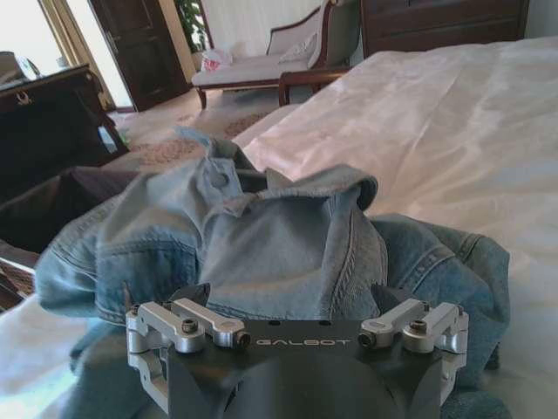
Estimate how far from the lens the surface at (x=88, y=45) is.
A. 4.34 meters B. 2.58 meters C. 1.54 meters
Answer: A.
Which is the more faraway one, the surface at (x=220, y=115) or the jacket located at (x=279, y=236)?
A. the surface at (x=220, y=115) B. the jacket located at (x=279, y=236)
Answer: A.
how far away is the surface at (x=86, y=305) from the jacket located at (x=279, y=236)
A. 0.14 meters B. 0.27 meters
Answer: B.
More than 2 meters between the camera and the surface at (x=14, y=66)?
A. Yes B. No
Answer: A.
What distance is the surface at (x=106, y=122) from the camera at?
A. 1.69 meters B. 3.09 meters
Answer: B.
